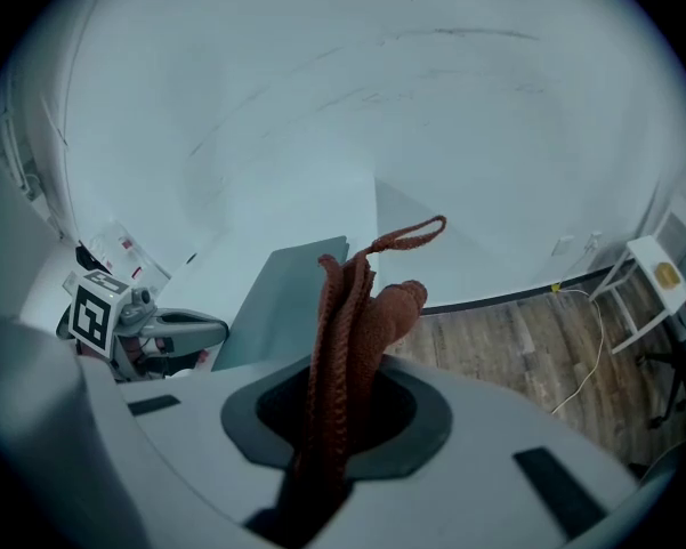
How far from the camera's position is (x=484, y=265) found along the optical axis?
0.564 meters

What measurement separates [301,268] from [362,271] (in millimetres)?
153

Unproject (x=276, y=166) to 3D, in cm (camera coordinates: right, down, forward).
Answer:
(-18.6, -30.0, 41.6)

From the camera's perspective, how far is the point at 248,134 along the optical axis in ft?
1.147

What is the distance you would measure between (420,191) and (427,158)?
0.301 feet

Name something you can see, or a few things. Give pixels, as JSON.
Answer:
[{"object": "rust-red knitted cloth", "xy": [344, 309]}]

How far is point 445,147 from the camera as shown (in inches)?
12.70

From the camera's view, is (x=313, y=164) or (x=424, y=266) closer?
(x=313, y=164)

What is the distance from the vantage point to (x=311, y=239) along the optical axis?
11.94 inches

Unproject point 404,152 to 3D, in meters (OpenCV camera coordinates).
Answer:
(0.150, -0.298, 0.353)

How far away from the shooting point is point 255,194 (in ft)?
1.599

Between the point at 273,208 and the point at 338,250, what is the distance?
0.400 meters

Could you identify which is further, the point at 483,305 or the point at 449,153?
the point at 483,305

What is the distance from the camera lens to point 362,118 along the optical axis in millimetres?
309

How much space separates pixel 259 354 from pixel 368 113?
488mm

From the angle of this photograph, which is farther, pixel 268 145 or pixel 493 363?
pixel 493 363

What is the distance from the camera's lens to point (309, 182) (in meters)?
0.444

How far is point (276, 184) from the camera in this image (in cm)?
45.7
